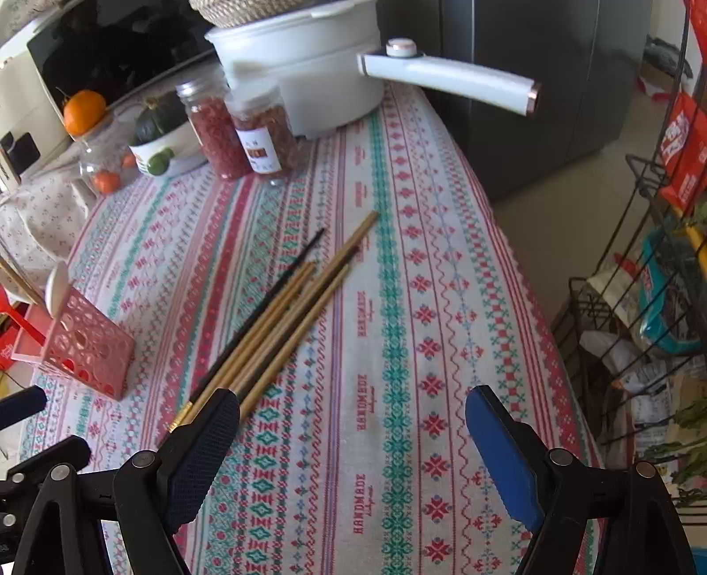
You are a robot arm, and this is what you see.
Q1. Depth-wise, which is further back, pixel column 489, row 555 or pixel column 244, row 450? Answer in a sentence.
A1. Pixel column 244, row 450 is the more distant one.

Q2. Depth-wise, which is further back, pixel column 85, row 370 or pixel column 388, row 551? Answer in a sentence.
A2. Pixel column 85, row 370 is the more distant one.

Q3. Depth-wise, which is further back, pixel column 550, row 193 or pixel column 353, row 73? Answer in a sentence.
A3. Pixel column 550, row 193 is the more distant one.

